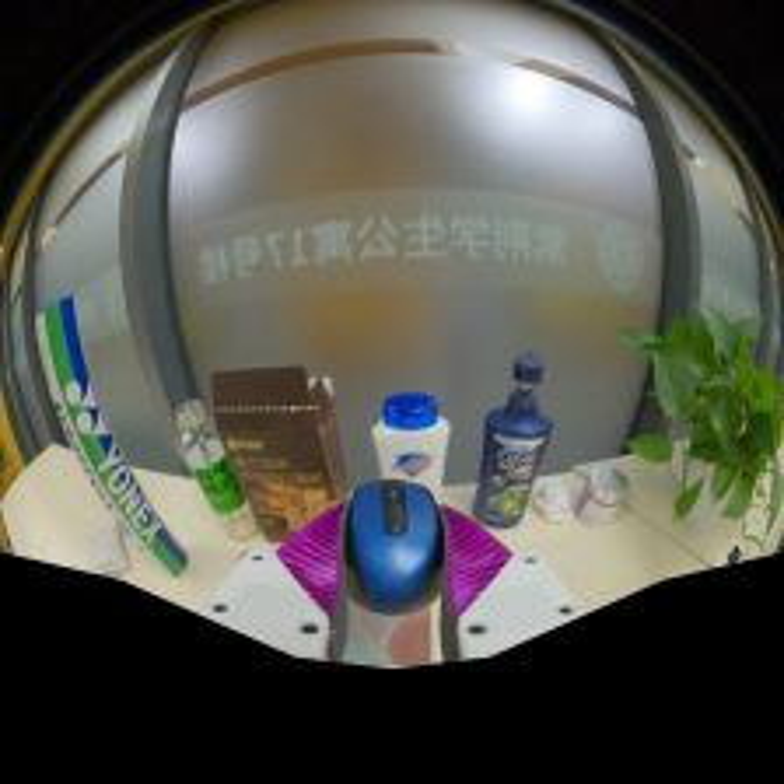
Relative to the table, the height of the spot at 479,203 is 0.420 m.
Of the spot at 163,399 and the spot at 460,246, the spot at 163,399 is lower.
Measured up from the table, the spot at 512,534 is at 0.000 m.
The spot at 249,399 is 0.229 m above the table.
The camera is 0.349 m above the table.
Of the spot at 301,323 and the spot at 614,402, the spot at 614,402 is lower.
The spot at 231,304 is 0.296 m above the table.
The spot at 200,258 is 0.386 m above the table.
